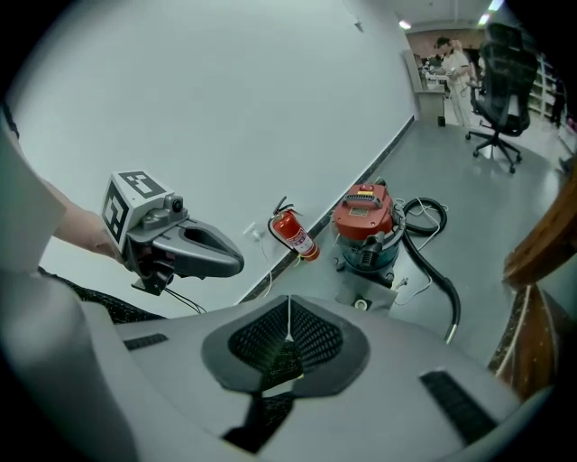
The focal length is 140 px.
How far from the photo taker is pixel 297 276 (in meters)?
0.915

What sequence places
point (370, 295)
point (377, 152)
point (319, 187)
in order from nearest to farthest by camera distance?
1. point (370, 295)
2. point (319, 187)
3. point (377, 152)

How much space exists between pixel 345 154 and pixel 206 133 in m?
0.859

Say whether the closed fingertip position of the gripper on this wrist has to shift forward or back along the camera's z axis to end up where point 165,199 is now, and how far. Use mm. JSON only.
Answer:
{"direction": "forward", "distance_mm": 29}

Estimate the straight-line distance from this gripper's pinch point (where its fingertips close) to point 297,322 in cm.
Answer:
2.7

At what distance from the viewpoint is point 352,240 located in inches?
18.40

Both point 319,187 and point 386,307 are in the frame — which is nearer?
point 386,307

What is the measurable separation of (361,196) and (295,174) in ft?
1.356

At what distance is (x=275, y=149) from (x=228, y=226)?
1.512 ft

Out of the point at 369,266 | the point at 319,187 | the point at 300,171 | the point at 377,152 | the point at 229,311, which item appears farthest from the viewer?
the point at 377,152

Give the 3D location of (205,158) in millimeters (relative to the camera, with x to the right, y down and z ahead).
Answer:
(-357, -303, 486)

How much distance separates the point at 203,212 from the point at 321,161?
72.2 centimetres

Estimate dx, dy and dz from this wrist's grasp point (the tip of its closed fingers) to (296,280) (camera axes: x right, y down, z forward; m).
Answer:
(0.059, 0.299, 0.796)

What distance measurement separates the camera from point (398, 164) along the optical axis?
0.998m

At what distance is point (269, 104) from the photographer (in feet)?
1.640

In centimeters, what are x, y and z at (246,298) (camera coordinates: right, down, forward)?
(-31.4, 51.5, 92.5)

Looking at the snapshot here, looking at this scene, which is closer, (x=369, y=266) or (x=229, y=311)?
(x=229, y=311)

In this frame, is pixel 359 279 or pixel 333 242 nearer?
pixel 359 279

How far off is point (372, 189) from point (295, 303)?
1.808 feet

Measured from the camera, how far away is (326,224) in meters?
1.025

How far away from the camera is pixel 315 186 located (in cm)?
83.4

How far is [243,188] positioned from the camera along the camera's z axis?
0.626 m

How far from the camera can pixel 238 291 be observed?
883mm

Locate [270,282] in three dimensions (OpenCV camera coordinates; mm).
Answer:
(-131, 396, 955)

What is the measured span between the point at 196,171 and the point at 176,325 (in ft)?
2.081

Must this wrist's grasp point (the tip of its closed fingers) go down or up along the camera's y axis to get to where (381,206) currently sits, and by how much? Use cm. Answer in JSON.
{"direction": "up", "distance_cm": 13.2}

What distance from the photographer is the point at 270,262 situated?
91.5 centimetres
